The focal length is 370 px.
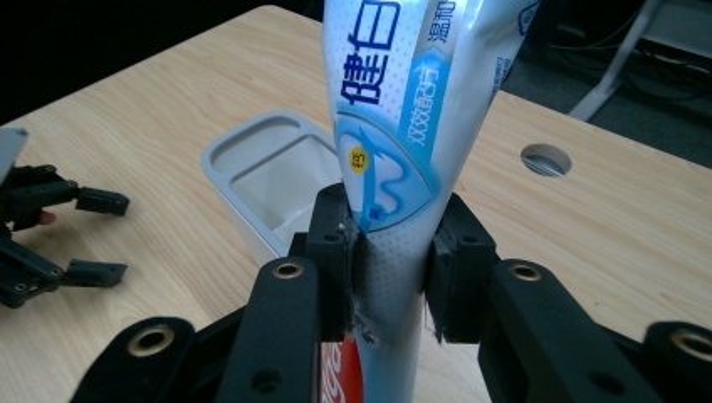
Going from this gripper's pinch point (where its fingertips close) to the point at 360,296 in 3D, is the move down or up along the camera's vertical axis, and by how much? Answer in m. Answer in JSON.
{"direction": "down", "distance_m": 0.017}

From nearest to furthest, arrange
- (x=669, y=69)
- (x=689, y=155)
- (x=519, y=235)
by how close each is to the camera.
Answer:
(x=519, y=235), (x=689, y=155), (x=669, y=69)

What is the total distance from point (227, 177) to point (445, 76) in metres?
0.18

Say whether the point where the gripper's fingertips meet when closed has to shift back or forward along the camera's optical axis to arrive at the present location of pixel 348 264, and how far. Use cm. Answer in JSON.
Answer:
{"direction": "back", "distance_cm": 3.3}

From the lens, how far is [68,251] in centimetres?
33.1

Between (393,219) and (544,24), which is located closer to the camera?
(393,219)

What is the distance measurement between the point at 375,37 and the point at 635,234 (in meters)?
0.35

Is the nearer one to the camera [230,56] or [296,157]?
[296,157]

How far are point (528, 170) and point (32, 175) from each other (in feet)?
1.47

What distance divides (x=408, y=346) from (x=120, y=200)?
0.34 metres

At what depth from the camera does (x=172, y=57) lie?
0.54m

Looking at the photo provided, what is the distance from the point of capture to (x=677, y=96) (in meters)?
1.47

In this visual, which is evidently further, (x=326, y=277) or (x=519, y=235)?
(x=519, y=235)

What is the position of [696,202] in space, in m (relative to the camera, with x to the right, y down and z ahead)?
(0.316, 0.001, 0.337)

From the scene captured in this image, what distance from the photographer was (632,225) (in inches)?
12.70

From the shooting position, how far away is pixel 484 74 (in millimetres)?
66

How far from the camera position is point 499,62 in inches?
2.62

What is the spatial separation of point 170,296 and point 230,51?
390 millimetres

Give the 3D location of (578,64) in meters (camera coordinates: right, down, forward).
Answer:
(0.996, -0.610, 1.618)

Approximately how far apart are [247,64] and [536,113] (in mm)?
388

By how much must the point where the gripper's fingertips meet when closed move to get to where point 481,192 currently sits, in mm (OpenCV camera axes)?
(113, -15, 242)

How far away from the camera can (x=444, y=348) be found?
26.3cm

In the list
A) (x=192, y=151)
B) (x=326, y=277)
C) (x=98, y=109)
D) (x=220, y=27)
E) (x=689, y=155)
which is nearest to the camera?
(x=326, y=277)

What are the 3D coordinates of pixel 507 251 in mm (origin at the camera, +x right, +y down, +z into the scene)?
(130, 43, 311)

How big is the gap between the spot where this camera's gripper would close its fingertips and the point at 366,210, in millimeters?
32

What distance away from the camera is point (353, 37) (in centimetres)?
6.6

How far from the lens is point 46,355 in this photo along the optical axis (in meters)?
0.27
